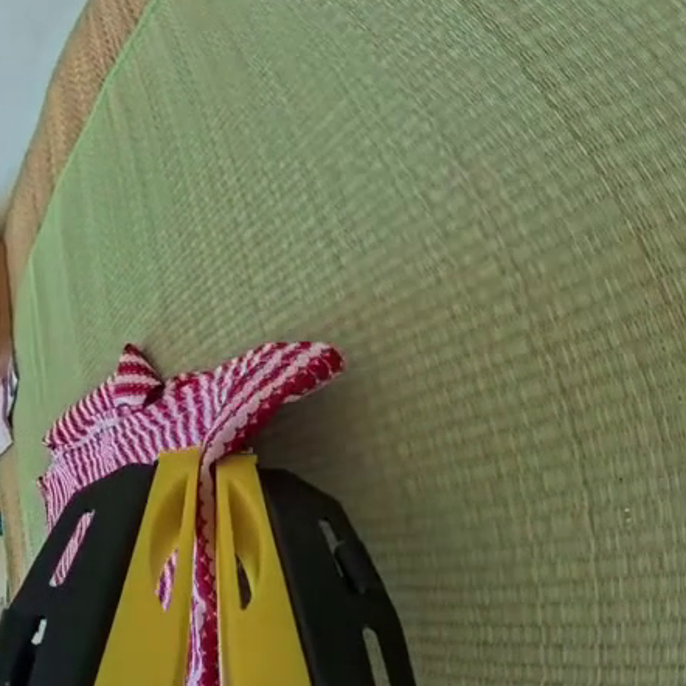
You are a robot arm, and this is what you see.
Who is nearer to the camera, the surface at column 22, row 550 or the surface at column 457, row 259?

I'd say the surface at column 457, row 259.

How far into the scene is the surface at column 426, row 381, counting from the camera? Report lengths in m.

Looks like 0.134 m.

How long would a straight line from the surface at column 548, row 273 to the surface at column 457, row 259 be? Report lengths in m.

0.028 m or so.

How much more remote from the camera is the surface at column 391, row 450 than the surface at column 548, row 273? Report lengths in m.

Roughly 0.023 m.

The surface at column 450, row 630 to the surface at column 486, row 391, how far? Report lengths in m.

Best guess: 0.069 m.

